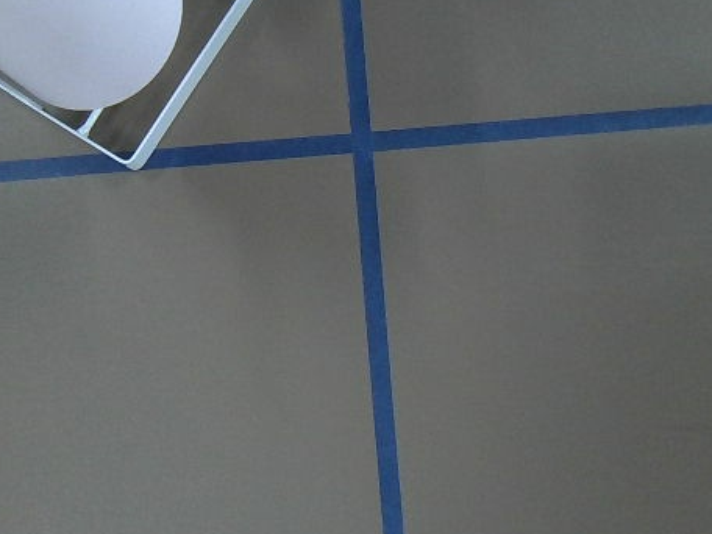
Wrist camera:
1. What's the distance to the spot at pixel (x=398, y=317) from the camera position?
35 cm
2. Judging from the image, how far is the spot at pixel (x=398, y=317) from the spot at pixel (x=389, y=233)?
4 cm
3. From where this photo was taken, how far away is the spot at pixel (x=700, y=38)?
36 cm
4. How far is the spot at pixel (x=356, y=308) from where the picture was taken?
35 cm
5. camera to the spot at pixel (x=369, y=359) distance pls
35 cm
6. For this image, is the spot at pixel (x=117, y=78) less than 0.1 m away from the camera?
nope
